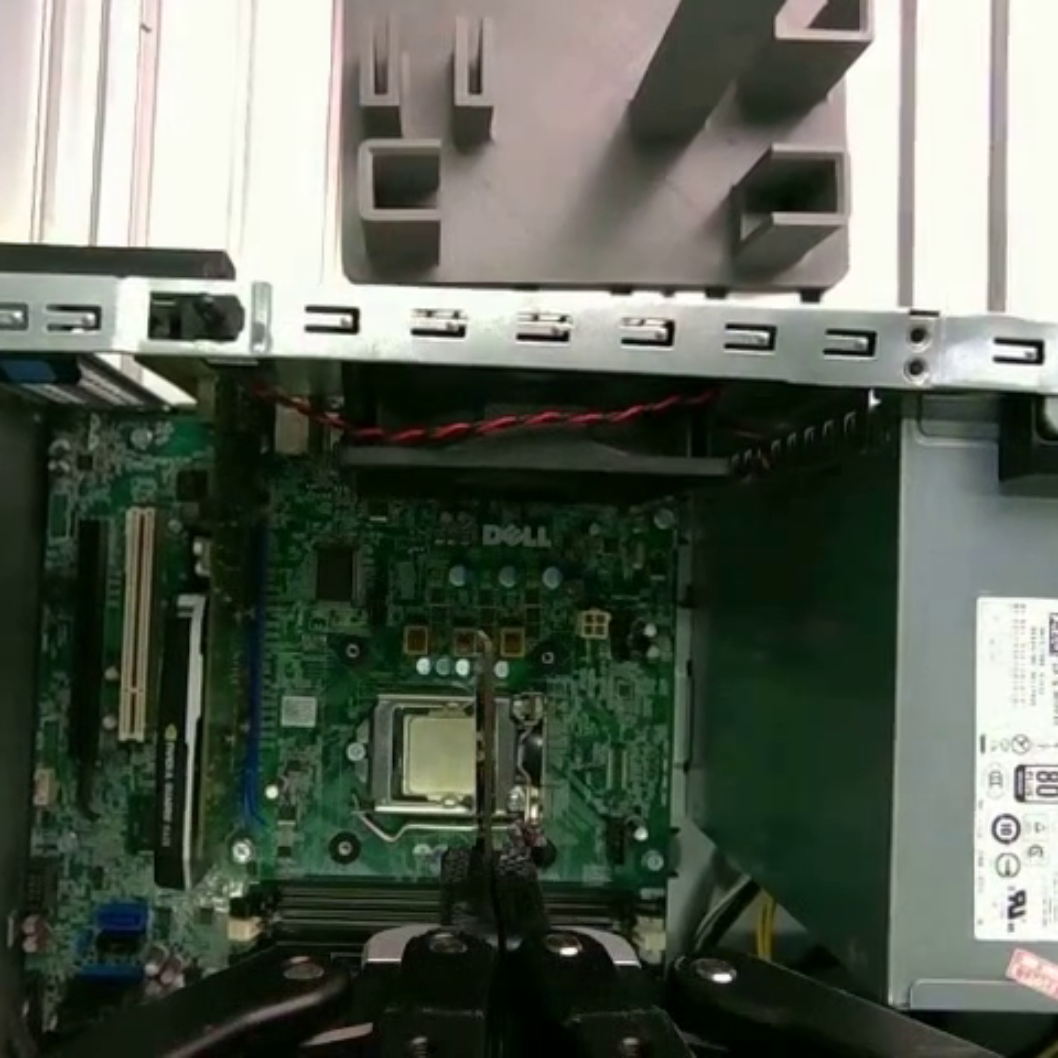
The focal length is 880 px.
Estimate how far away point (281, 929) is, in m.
0.327
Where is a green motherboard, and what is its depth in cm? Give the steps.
Position in the image: (331, 618)
Opposite edges: (38, 714), (671, 727)
Apparent size = √((671 - 38)² + (727 - 714)²) = 633 px
True size ≈ 24.2 cm
Depth = focal length · true size / apparent size = 880 · 24.2 / 633 = 33.6 cm
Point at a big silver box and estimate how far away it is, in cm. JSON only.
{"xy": [845, 571], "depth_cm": 22.2}
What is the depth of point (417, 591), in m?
0.336
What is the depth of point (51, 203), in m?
0.351
